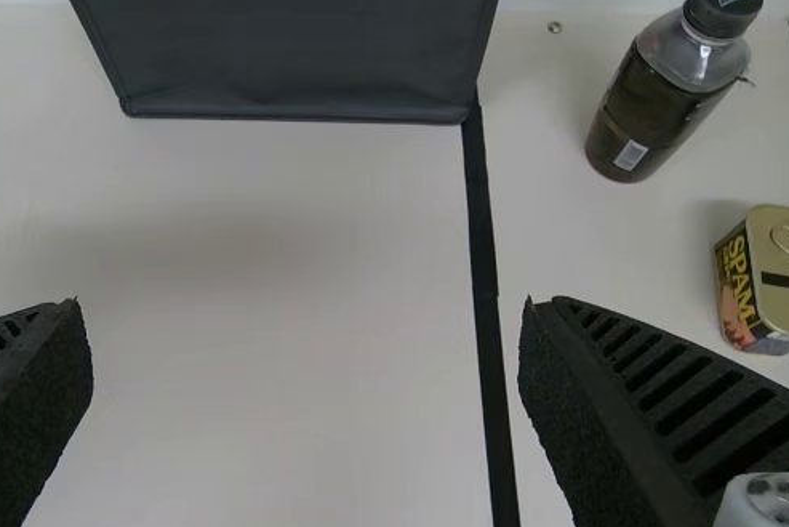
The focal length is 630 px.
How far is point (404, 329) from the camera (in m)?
0.46
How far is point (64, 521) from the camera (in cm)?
40.1
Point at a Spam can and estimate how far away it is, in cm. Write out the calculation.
Position in the image: (773, 268)
Edges: (758, 207), (787, 352)
Size in pixels = sqrt((787 - 758)^2 + (352 - 207)^2) = 148 px
Physical size ≈ 10.5 cm
Distance = focal length * physical size / size in pixels = 630 * 10.5 / 148 = 44.7 cm
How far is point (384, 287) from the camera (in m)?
0.47
